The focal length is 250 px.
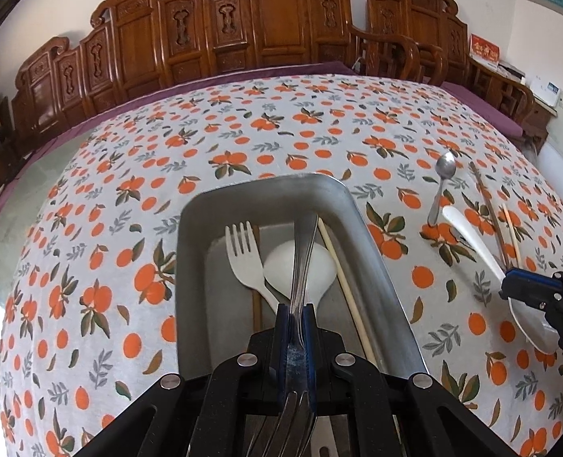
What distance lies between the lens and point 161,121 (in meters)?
0.417

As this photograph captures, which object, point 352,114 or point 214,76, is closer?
point 352,114

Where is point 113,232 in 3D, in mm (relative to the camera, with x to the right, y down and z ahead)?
(-192, 1, 237)

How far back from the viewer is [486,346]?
0.135m

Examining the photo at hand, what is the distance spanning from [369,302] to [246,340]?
0.301ft

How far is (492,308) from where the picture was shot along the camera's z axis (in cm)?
15.5

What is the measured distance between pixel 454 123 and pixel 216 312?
0.538m

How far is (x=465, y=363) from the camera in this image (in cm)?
13.1

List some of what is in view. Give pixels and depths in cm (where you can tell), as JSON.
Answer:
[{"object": "white plastic fork", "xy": [244, 254], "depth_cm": 18.6}, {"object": "white spoon", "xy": [317, 270], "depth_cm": 17.8}, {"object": "grey metal tray", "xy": [361, 226], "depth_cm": 15.9}, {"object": "metal fork", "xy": [303, 254]}]

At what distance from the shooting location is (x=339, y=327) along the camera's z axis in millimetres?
162

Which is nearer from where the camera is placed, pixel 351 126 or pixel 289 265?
pixel 289 265

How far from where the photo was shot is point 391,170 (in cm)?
27.5

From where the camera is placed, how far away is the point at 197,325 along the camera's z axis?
0.148 metres

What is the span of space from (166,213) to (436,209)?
292 millimetres

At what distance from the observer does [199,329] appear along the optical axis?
148 mm

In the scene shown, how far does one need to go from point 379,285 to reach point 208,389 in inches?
4.70

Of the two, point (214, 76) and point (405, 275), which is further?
point (214, 76)

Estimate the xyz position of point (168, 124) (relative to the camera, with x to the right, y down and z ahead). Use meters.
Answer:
(-0.210, -0.196, 0.401)
